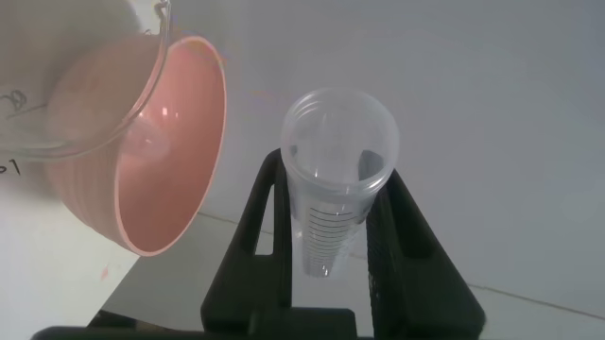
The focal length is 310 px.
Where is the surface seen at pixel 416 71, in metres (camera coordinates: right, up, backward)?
(0.103, 0.091, -0.272)

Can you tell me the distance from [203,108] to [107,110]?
0.402ft

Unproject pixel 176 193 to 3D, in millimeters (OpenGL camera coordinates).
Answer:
(-105, -17, -260)

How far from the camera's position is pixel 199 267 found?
50.5 centimetres

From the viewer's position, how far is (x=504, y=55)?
0.255 meters

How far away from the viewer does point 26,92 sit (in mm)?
165

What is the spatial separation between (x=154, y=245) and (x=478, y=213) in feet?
1.120

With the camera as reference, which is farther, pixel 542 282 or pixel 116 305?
pixel 116 305

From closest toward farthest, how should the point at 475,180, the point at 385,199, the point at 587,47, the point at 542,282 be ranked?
the point at 385,199
the point at 587,47
the point at 475,180
the point at 542,282

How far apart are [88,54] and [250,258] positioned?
16.2 centimetres

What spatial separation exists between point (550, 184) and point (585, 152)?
43mm

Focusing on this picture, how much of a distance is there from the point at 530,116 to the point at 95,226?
355 millimetres

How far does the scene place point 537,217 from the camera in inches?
13.65

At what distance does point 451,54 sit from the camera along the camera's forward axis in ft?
0.854

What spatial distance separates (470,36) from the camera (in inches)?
9.85

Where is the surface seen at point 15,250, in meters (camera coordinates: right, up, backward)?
(-0.172, -0.047, -0.184)

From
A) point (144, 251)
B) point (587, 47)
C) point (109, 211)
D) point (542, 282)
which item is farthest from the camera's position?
point (542, 282)

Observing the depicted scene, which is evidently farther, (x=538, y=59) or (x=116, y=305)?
(x=116, y=305)

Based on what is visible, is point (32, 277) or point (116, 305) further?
point (116, 305)

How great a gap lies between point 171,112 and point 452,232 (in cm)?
34.3

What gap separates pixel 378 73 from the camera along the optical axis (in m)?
0.278

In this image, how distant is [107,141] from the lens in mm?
140

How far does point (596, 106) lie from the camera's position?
269 millimetres
